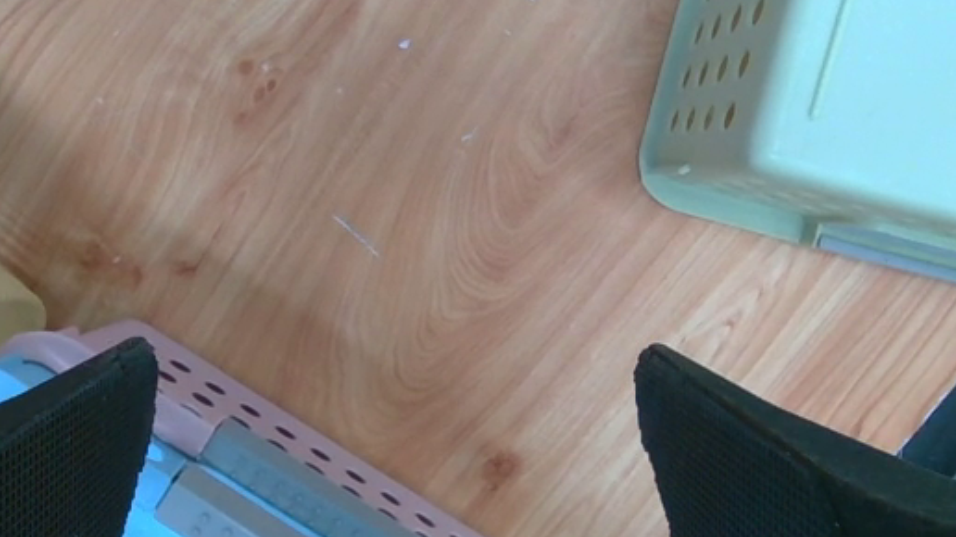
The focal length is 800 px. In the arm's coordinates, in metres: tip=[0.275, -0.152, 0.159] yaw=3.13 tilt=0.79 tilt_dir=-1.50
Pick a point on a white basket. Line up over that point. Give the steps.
White basket: pixel (910, 112)
Where the gripper would land: (430, 272)
Error right in the image: about 0.124 m
Error up in the image: about 0.052 m
Image right, in the arm's axes = (cos(yaw), sin(yaw)) = (cos(3.13), sin(3.13)) = (-1.000, 0.012)
Image up, in the arm's axes = (-sin(yaw), cos(yaw)) = (-0.012, -1.000)
Move = error right * image right + error up * image up = 0.124 * (-1.000, 0.012) + 0.052 * (-0.012, -1.000) = (-0.125, -0.051) m
Target = tip + move = (0.275, -0.152) + (-0.125, -0.051) = (0.150, -0.203) m
Distance to move = sqrt((-0.125)^2 + (-0.051)^2) = 0.135 m
Lined up already (within 0.02 m)? 0.135 >= 0.02, so no
